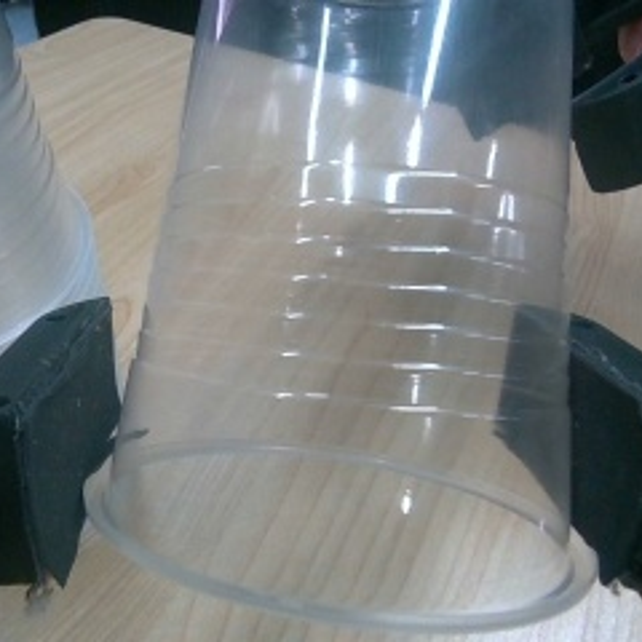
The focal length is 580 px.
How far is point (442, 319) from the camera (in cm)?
6.9
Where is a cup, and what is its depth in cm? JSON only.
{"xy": [333, 172], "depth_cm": 7.1}
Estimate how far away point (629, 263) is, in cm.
28.4
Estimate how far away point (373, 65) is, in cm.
7.0
